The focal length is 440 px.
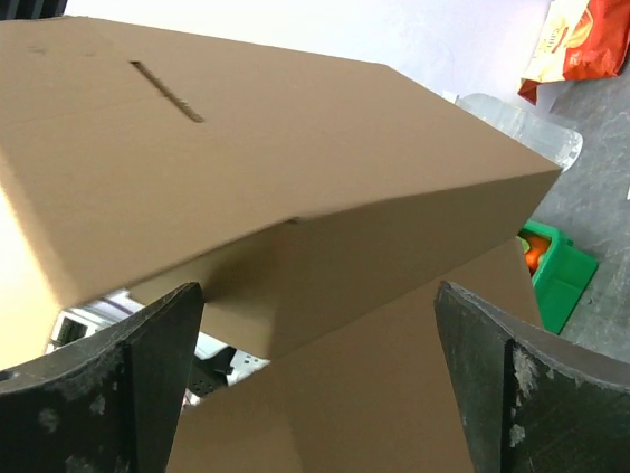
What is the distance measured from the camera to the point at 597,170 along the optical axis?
54.4cm

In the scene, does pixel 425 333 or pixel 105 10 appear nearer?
pixel 425 333

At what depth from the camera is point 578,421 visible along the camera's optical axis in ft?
0.220

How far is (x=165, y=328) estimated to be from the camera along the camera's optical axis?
0.117 m

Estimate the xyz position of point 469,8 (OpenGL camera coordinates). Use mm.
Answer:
(292, 431, -813)

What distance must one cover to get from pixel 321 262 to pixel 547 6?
35.47 inches

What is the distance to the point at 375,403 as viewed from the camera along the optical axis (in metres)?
0.203

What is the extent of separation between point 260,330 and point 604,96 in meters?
0.658

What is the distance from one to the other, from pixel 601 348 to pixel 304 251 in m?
0.406

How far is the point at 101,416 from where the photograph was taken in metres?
0.083

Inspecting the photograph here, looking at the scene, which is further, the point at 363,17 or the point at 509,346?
the point at 363,17

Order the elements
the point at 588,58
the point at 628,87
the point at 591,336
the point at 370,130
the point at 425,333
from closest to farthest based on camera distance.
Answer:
the point at 370,130
the point at 425,333
the point at 591,336
the point at 628,87
the point at 588,58

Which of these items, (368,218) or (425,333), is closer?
(368,218)

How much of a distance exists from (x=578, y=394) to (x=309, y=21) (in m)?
0.883

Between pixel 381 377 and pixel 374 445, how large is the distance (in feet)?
0.099

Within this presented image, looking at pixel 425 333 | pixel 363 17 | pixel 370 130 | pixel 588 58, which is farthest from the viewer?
pixel 363 17

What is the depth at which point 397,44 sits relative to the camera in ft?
2.732

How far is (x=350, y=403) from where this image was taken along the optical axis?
192 millimetres

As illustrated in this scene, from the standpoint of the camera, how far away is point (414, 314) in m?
0.232

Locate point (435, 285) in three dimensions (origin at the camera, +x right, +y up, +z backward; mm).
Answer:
(69, -28, -250)

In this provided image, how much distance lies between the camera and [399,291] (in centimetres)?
22.2

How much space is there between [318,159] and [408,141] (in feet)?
0.232

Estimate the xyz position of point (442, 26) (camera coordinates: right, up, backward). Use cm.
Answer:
(24.4, 40.0, -82.1)
